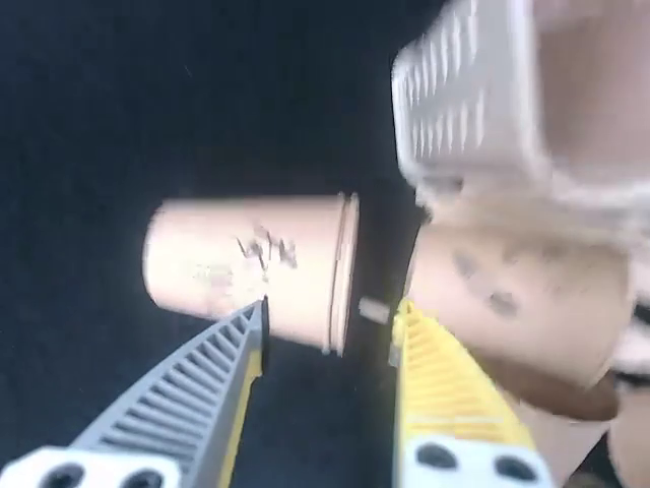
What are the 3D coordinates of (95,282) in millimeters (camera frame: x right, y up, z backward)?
(-125, -25, -265)

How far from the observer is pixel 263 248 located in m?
0.216

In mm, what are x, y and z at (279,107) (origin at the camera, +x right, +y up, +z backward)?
(-18, 69, -244)

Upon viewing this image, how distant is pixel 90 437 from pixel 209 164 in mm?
189

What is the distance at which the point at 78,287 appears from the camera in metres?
0.266

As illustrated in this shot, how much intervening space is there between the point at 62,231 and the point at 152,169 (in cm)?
6.4

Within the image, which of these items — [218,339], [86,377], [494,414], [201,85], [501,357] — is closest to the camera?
[494,414]

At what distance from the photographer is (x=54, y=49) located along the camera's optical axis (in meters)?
0.247

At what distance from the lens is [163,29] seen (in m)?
0.242

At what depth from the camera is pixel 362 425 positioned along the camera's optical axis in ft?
0.907

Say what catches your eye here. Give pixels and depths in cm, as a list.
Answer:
- toppled paper cup (249, 264): 21.9 cm

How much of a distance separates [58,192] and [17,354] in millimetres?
102

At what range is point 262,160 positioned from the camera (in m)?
0.249

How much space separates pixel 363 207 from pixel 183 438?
185 millimetres

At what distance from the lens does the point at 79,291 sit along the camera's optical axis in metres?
0.267

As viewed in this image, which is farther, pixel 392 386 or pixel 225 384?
pixel 392 386

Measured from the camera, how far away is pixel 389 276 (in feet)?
0.846
